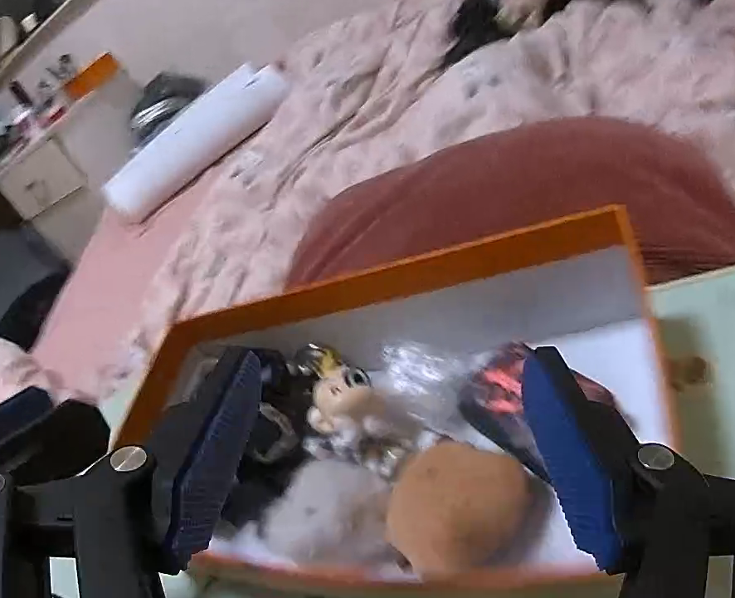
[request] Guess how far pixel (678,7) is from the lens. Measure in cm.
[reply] approx. 57.5cm
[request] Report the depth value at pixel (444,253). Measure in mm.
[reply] approx. 196mm
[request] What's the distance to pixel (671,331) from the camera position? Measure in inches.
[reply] approx. 7.4in
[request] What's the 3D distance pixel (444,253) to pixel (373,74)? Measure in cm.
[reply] approx. 76.8cm
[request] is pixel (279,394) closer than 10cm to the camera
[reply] no
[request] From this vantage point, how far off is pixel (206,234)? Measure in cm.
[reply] approx. 67.9cm
